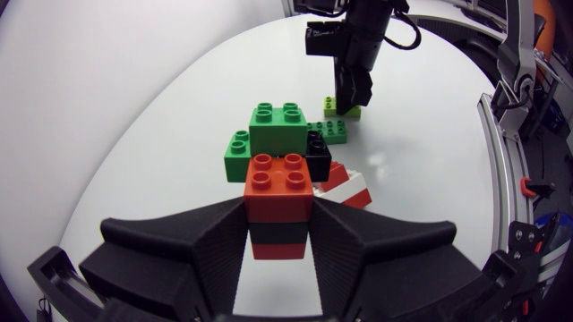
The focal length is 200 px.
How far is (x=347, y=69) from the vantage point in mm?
245

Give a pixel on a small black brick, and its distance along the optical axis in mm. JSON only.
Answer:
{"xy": [319, 153], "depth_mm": 123}

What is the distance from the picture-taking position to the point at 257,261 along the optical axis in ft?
0.720

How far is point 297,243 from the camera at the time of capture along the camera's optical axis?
106 mm

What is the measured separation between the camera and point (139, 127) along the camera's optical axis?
49.0 centimetres

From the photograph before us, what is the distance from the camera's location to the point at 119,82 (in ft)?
1.497

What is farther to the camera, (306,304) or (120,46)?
(120,46)

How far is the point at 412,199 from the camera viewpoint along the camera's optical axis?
216mm

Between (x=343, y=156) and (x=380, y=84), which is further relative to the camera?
(x=380, y=84)

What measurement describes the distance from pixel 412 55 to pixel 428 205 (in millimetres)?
413

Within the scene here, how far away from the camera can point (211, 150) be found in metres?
0.355

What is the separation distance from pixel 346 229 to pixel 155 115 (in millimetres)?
585

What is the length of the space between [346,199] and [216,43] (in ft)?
2.653

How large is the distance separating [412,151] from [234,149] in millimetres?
267

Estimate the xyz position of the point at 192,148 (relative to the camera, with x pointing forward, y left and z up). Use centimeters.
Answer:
(37.1, 16.3, -0.6)

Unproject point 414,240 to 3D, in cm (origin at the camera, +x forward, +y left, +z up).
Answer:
(3.5, -3.2, -2.2)

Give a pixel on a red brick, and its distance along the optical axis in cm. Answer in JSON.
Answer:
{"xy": [279, 186], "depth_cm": 9.8}

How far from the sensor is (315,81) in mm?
413

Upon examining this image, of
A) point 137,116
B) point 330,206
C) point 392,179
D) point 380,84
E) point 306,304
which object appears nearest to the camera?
point 330,206
